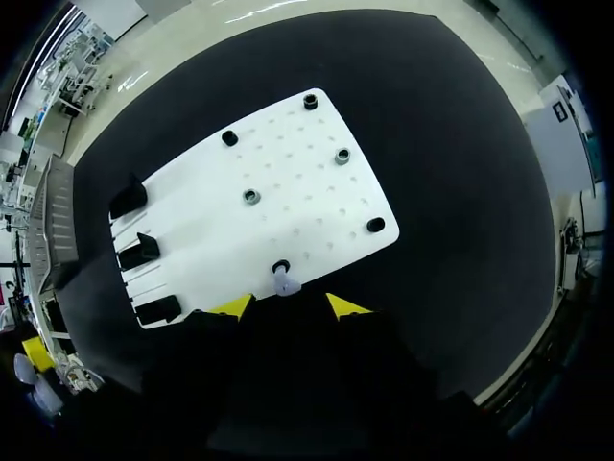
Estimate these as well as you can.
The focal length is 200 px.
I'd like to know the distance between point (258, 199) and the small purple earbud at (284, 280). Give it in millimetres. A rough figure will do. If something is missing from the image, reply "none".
70 mm
